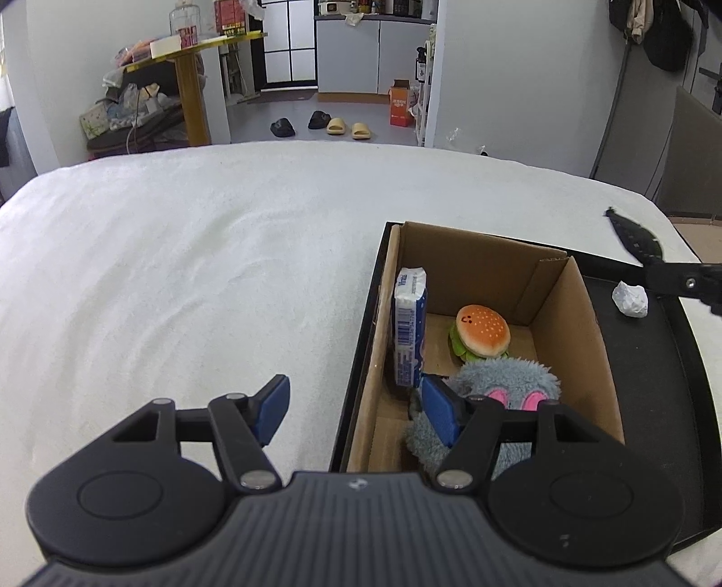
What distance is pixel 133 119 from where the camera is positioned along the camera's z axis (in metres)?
1.027

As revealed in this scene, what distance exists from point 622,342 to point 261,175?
601 millimetres

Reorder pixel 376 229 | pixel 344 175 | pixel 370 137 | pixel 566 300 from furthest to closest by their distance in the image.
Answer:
pixel 370 137 → pixel 344 175 → pixel 376 229 → pixel 566 300

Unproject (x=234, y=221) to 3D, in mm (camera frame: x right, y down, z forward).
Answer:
(-176, -114, 452)

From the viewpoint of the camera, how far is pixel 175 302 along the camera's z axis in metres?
0.343

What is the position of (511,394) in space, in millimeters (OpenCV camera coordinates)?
(89, 54, 172)

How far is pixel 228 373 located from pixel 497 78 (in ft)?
5.265

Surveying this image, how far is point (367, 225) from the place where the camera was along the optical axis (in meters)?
0.441

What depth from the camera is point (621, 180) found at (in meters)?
1.174

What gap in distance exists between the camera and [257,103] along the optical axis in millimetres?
2495

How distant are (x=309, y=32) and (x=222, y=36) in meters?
2.249

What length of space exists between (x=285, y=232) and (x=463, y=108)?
134.9 centimetres

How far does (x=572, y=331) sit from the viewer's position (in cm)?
22.3

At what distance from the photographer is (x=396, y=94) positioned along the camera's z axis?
72.39 inches

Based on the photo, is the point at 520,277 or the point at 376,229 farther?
the point at 376,229

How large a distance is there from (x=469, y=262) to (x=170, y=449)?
25.3cm

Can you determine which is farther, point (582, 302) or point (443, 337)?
point (443, 337)

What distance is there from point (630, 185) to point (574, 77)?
577mm

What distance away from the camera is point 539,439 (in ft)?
0.223

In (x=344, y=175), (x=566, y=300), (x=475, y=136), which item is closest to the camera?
(x=566, y=300)

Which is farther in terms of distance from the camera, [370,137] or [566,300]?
[370,137]

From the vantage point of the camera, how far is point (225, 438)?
0.072 metres

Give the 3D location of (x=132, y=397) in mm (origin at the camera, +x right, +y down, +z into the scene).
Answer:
(-212, 92, 257)
